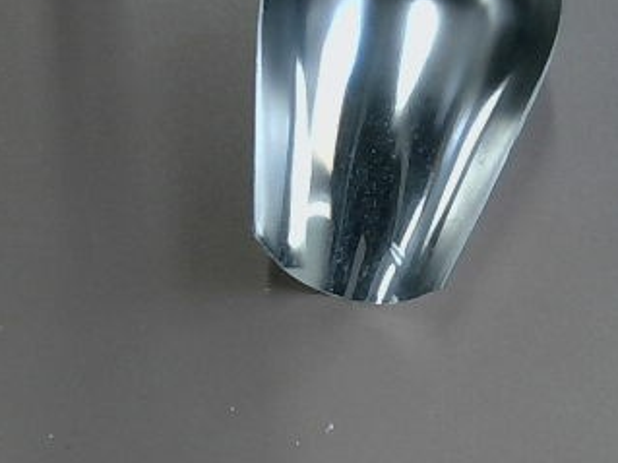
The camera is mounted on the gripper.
Please tell me the depth of the surface at [157, 407] as seen from the camera.

Close to 32.3 centimetres.

What's the distance to the metal scoop at [405, 95] from the camera position?

Close to 30.2 centimetres.

What's the as-the-crow-flies distance from the metal scoop at [405, 95] to the surface at [372, 92]?

I'd say 1.1 centimetres.

Report the point-to-point distance between the surface at [444, 202] and the surface at [330, 279].

About 4.8 centimetres.

Please report the distance between the lens and the surface at [444, 202].

Estimated at 29.8 centimetres.

